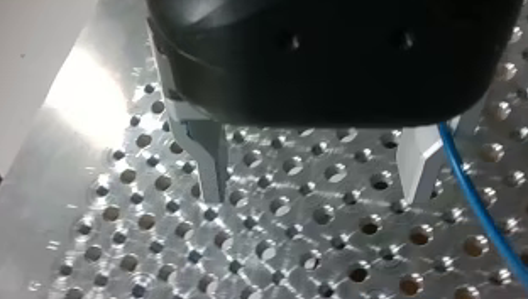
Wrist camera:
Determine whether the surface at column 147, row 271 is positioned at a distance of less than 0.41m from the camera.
Yep.
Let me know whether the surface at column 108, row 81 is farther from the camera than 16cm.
Yep.
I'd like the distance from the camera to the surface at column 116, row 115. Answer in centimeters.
27.3cm.
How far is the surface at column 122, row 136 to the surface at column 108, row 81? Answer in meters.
0.038m.
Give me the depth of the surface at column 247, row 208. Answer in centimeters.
22.9cm.
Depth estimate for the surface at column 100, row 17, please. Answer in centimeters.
31.1cm.
